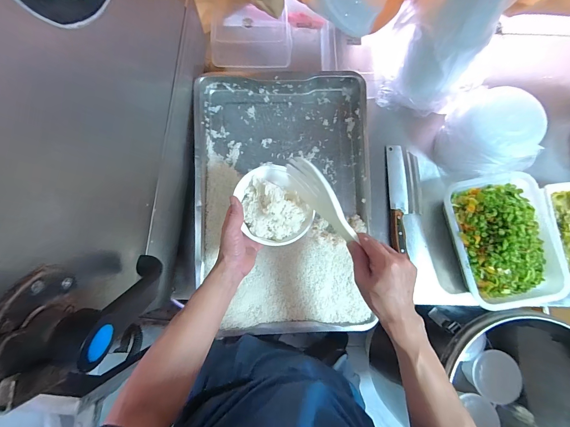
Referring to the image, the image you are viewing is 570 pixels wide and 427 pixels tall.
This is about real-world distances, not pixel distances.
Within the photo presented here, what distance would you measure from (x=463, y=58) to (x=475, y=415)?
3.169 ft

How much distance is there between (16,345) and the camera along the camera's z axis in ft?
0.763

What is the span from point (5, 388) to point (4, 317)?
5.3cm

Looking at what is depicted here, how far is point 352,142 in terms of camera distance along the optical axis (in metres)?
0.663

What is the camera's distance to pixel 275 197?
0.477m

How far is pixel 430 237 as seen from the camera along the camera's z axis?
0.709 metres

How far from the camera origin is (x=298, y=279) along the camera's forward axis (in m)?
0.596

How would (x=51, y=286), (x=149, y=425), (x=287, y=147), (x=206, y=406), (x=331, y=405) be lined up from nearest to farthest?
(x=51, y=286), (x=149, y=425), (x=206, y=406), (x=331, y=405), (x=287, y=147)

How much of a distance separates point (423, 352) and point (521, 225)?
399 millimetres

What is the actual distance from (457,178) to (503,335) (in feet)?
1.935

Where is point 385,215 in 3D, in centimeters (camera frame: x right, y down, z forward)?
(25.0, 0.5, 67.9)

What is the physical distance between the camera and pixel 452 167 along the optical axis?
26.54 inches

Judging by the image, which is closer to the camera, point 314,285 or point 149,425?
point 149,425

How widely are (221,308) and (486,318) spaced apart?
56.4cm

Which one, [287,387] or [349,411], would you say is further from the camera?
[349,411]

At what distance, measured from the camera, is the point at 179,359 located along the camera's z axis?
366 mm

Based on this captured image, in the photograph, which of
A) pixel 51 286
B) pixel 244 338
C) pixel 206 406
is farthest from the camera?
pixel 244 338

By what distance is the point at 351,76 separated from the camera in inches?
25.40

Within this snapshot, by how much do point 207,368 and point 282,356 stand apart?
13.0 cm

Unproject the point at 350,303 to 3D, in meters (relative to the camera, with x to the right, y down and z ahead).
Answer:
(0.142, 0.197, 0.597)

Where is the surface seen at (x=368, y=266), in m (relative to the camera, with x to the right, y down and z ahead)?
(0.118, 0.076, 0.387)

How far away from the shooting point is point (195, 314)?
0.407 metres

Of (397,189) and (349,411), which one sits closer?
(349,411)
